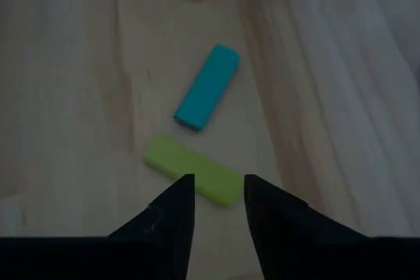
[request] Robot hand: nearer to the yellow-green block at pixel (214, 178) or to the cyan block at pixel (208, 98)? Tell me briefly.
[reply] The yellow-green block is the closer one.
